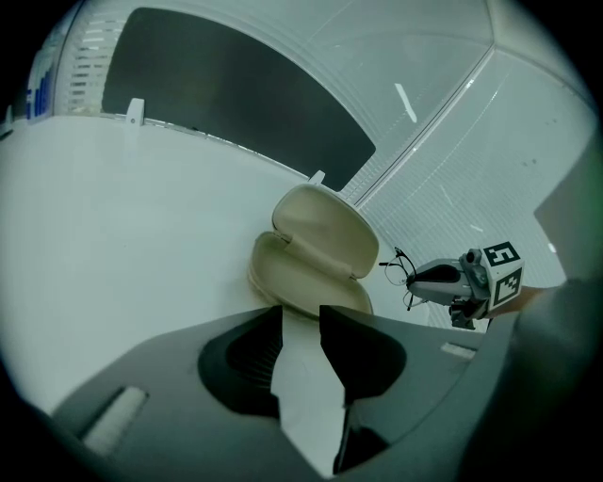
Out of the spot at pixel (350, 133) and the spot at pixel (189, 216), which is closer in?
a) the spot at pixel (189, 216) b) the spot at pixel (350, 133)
a
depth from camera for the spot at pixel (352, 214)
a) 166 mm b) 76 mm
a
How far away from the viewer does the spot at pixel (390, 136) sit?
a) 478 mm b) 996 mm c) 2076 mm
a
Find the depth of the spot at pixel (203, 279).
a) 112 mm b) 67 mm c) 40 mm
a
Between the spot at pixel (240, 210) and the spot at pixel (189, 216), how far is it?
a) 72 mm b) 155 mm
a
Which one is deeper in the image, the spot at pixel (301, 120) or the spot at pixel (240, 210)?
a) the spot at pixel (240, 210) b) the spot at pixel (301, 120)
b
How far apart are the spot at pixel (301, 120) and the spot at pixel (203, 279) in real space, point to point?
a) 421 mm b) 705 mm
a
